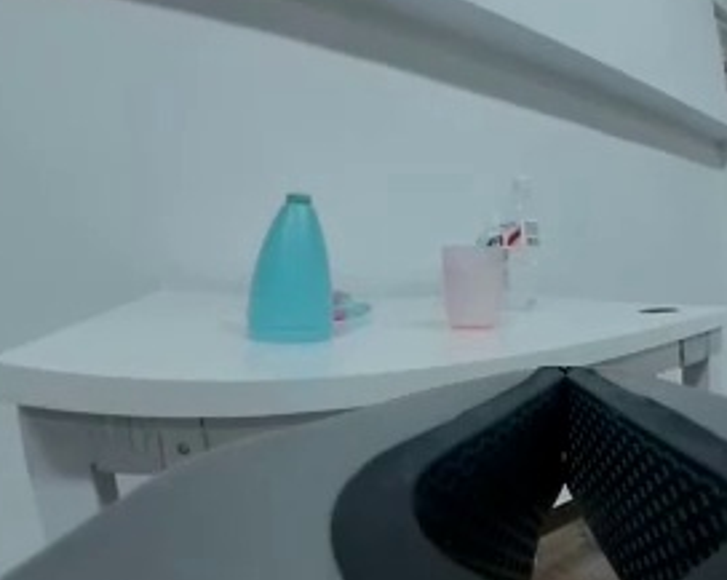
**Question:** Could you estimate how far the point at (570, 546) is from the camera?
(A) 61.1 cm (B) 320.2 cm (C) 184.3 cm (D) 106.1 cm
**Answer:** (D)

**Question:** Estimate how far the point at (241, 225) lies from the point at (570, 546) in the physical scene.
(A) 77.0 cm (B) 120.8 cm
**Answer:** (B)

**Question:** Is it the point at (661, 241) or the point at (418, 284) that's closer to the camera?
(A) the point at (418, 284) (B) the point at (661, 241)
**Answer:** (A)

